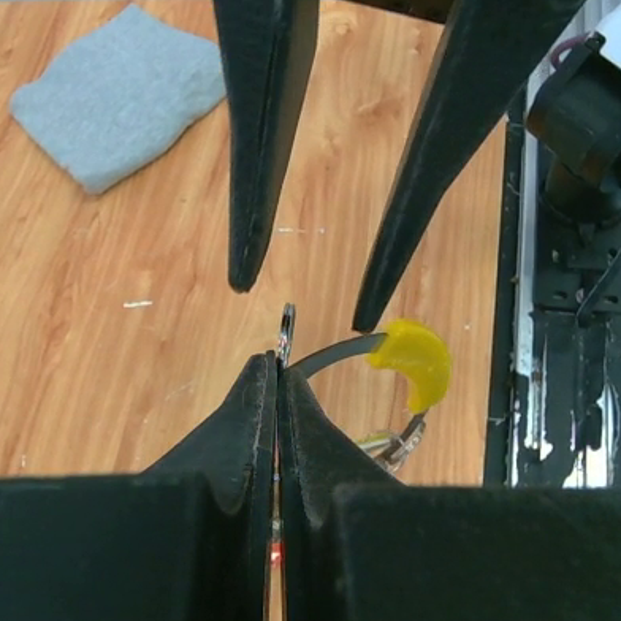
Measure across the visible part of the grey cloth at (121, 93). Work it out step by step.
Actual span ≈ 18.7 cm
Edge pixels: (51, 155), (190, 35)
Span in pixels = √((190 − 51)² + (155 − 35)²) = 184 px
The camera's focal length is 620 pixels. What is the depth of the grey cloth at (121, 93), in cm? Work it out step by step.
Distance from the camera = focal length × actual span / span in pixels = 620 × 18.7 / 184 = 63.0 cm
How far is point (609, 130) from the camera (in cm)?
37.0
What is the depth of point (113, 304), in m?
0.542
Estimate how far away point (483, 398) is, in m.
0.449
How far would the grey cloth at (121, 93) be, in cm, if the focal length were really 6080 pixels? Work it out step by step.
Distance from the camera = focal length × actual span / span in pixels = 6080 × 18.7 / 184 = 617.9 cm
